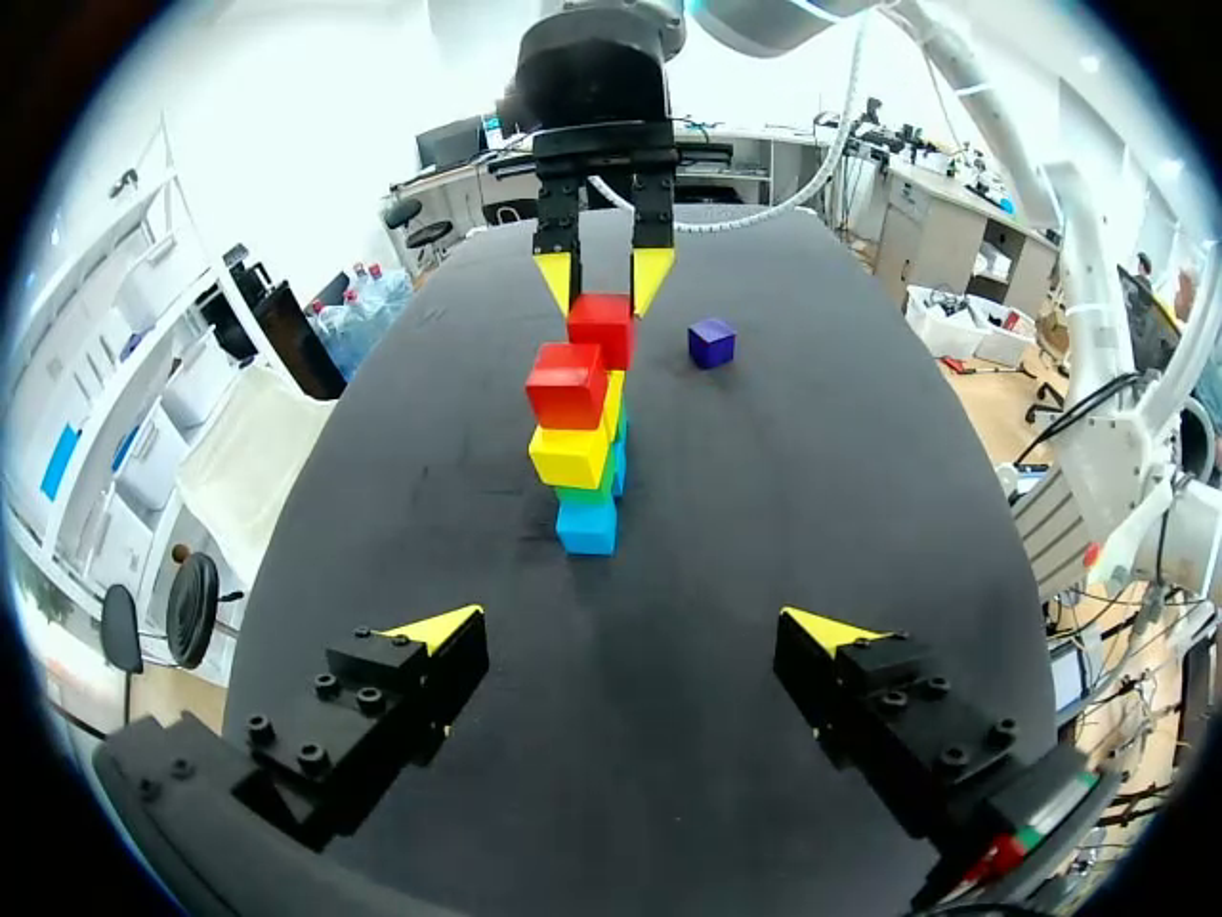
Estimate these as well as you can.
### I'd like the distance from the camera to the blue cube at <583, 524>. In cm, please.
around 23.0cm

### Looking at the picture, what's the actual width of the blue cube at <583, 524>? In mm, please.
around 35mm

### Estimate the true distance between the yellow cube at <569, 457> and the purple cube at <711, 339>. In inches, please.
around 7.7in

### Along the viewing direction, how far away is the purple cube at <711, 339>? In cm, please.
around 32.3cm

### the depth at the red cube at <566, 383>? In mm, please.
around 174mm

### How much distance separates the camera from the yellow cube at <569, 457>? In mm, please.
around 188mm

